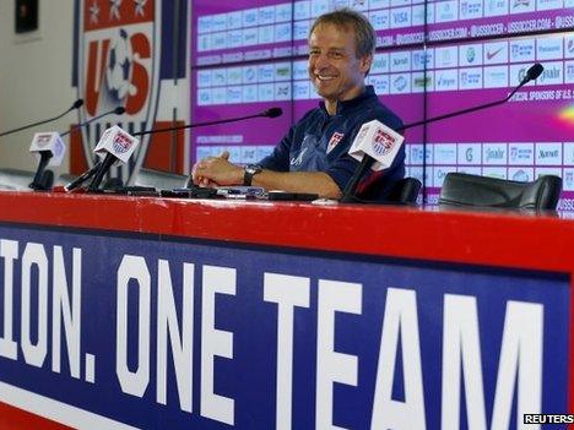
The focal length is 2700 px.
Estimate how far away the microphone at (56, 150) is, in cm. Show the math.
Edge pixels: (118, 106), (37, 190)
True span across the line of sight ≈ 32.3 cm
Span in the image = √((118 - 37)² + (190 - 106)²) = 117 px
Depth = focal length · true span / span in the image = 2700 · 32.3 / 117 = 745.4 cm
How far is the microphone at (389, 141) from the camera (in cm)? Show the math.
Edge pixels: (340, 196), (542, 66)
True span across the line of sight ≈ 44.6 cm
Span in the image = √((542 - 340)² + (196 - 66)²) = 240 px
Depth = focal length · true span / span in the image = 2700 · 44.6 / 240 = 501.8 cm
